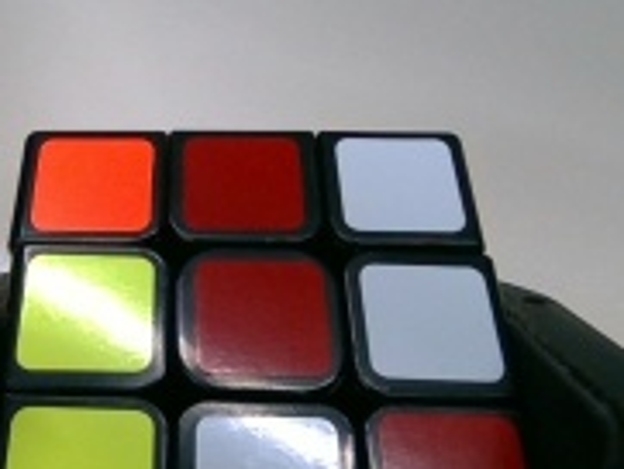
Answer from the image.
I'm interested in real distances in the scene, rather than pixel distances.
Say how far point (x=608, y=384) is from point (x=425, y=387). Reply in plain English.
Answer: ~1.9 cm
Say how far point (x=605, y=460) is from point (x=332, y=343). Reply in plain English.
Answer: ~3.0 cm
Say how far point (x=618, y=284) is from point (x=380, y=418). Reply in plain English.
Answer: ~15.3 cm
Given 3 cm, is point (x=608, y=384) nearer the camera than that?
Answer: nope
